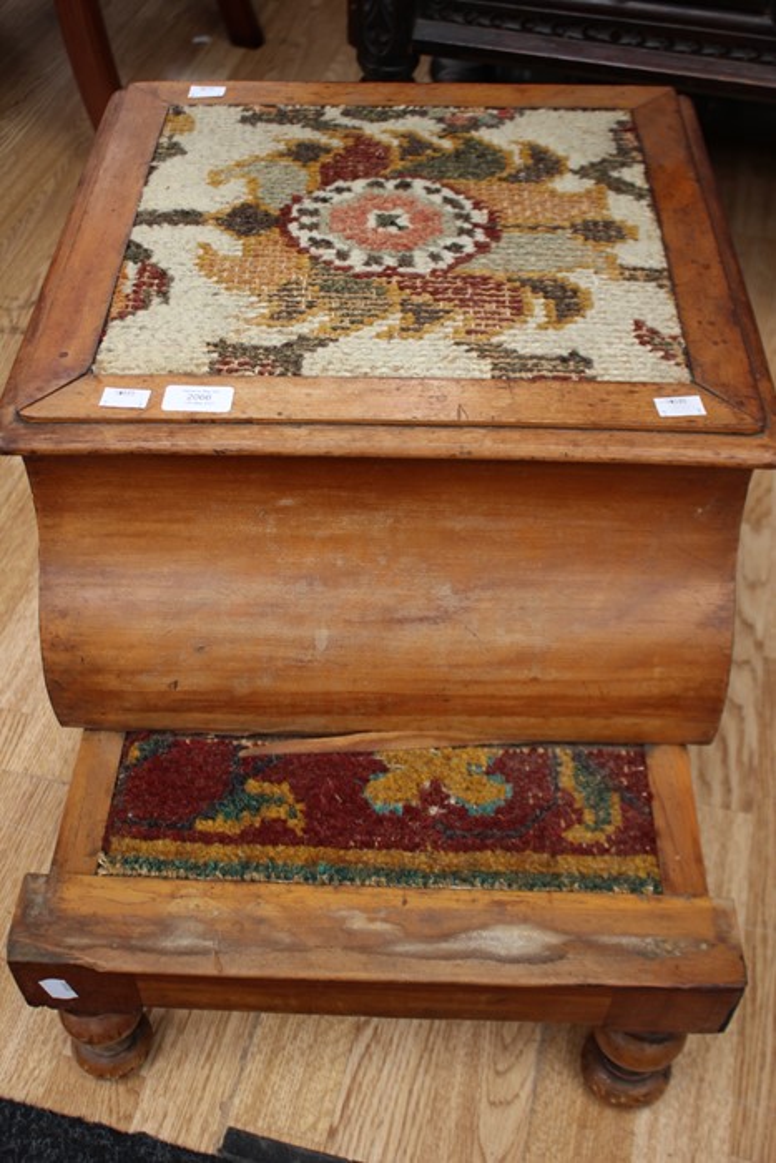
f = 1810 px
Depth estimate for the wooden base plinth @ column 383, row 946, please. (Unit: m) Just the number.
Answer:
1.048
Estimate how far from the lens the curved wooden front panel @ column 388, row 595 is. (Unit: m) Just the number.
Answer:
1.154
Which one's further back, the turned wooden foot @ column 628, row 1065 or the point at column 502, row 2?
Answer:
point at column 502, row 2
